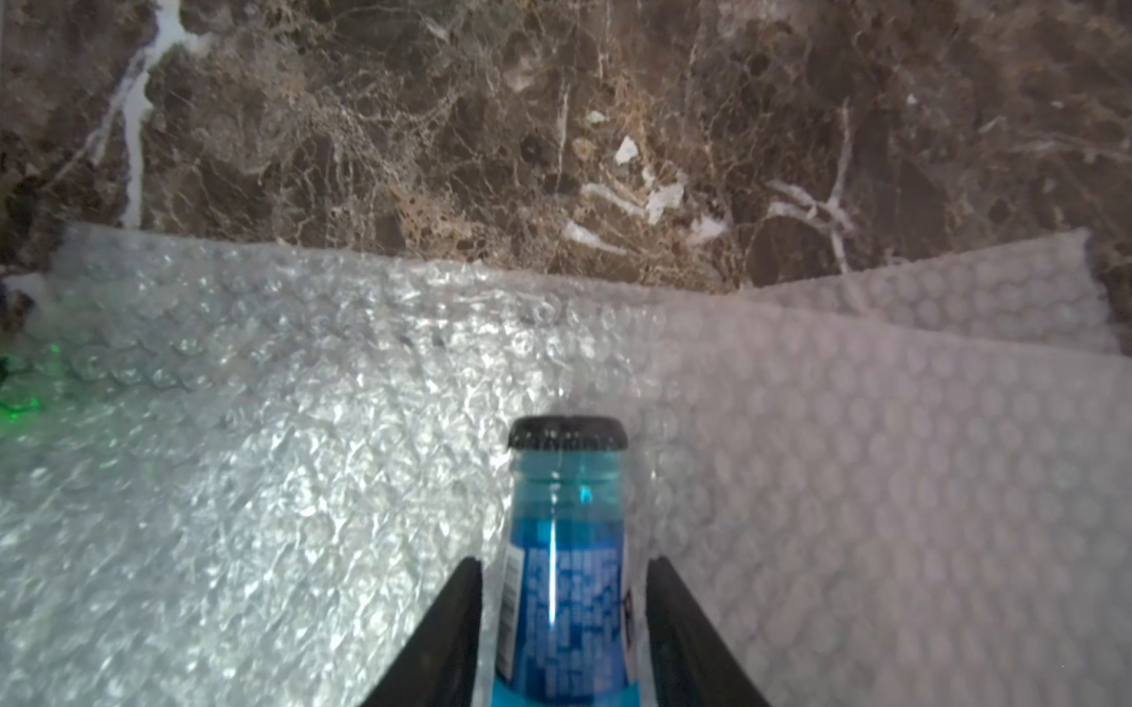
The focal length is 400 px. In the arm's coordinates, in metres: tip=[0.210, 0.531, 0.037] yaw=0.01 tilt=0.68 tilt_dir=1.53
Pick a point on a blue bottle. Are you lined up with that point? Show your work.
Blue bottle: pixel (563, 649)
Spot straight below the gripper: (564, 580)
Gap right in the image ≈ -0.001 m
Gap up in the image ≈ -0.007 m
Image right, in the arm's axes = (cos(yaw), sin(yaw)) = (cos(0.01), sin(0.01)) = (1.000, 0.010)
Image up, in the arm's axes = (-sin(yaw), cos(yaw)) = (-0.010, 1.000)
Move = gap right × image right + gap up × image up = -0.001 × (1.000, 0.010) + (-0.007) × (-0.010, 1.000) = (-0.001, -0.007) m
Goal = tip + move = (0.210, 0.531) + (-0.001, -0.007) = (0.209, 0.524) m
Length of the move = √((-0.001)² + (-0.007)²) = 0.007 m
Lined up (within 0.02 m)? 0.007 < 0.02, so yes
